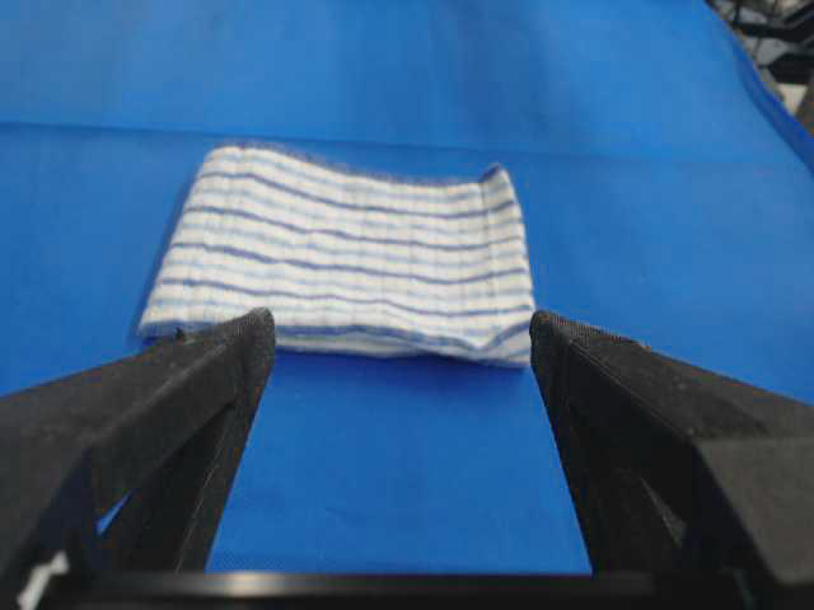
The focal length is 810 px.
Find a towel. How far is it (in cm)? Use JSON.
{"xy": [346, 249], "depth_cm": 42.7}
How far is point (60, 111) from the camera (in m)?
0.51
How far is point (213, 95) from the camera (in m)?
0.54
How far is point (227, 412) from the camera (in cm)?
14.3
